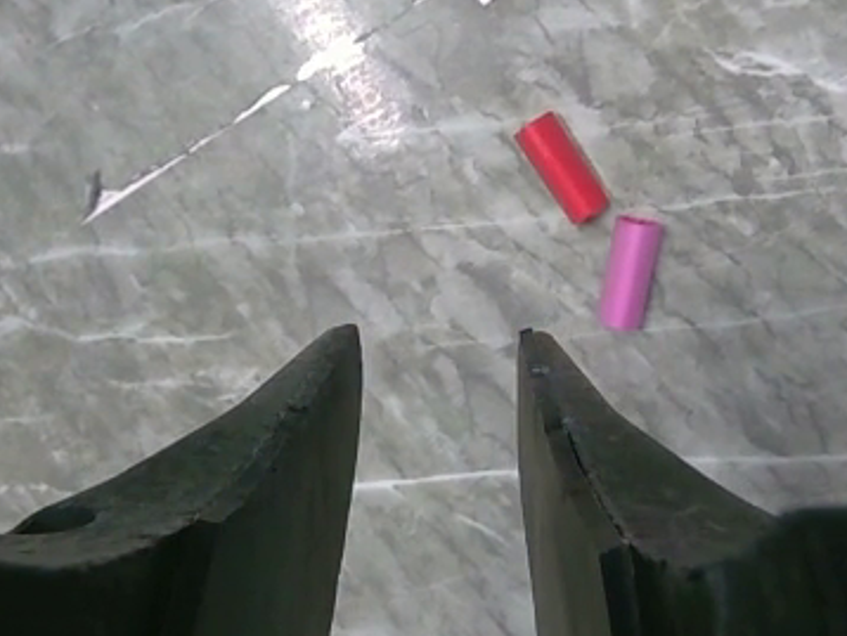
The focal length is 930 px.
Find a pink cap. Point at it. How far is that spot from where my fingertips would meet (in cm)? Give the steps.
Where the fingertips would meet: at (433, 351), depth ≈ 14.9 cm
Pink cap: at (630, 270), depth ≈ 25.4 cm
Ahead = object depth - fingertip depth = 25.4 - 14.9 = 10.5 cm
Right of the fingertips ≈ 5.0 cm
Down from the fingertips ≈ -0.9 cm
Straight-line distance = √(ahead² + right² + down²) = √(10.5² + 5.0² + (-0.9)²) = 11.7 cm
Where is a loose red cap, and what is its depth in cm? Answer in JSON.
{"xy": [559, 164], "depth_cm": 25.3}
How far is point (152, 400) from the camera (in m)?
0.303
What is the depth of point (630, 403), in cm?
26.7
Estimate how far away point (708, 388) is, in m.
0.262
